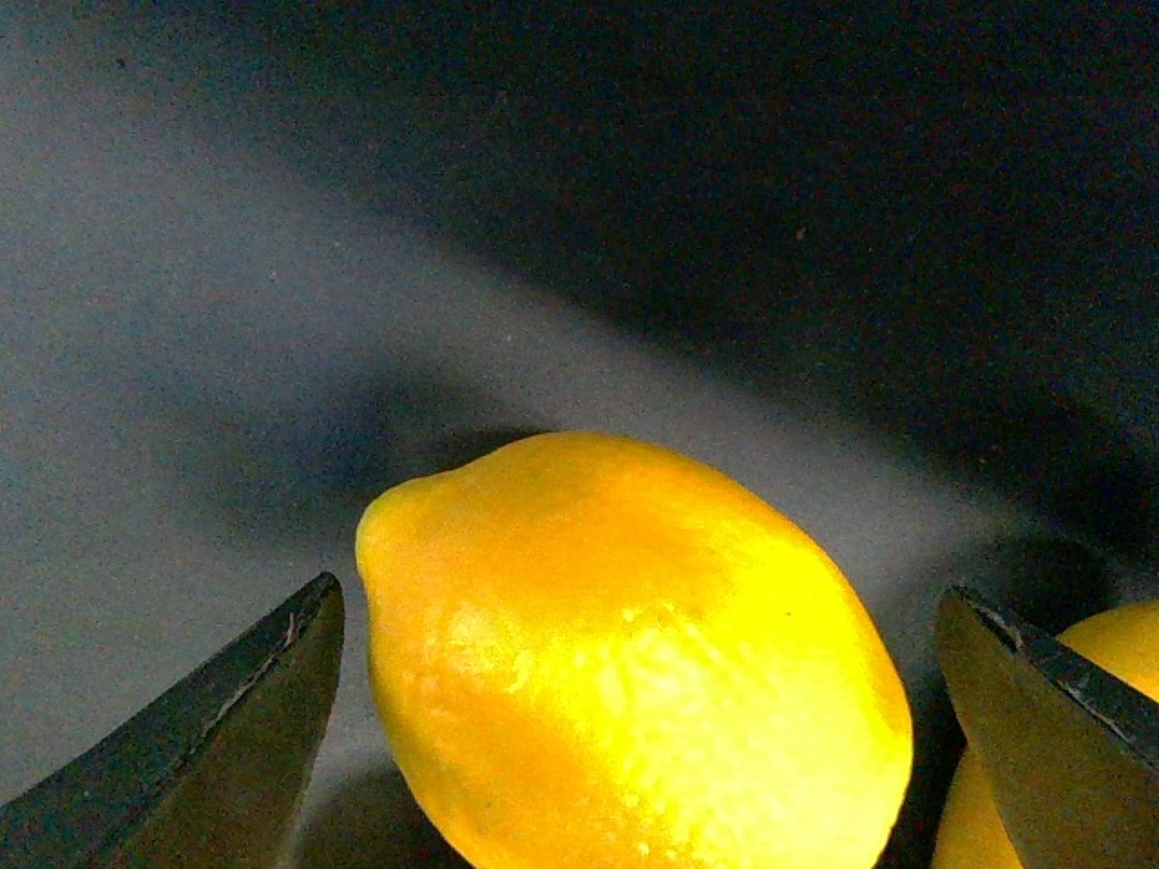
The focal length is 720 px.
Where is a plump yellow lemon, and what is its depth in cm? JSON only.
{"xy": [634, 634], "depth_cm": 7.6}
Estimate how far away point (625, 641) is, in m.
0.076
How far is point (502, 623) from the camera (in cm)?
7.9
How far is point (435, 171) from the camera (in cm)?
12.2
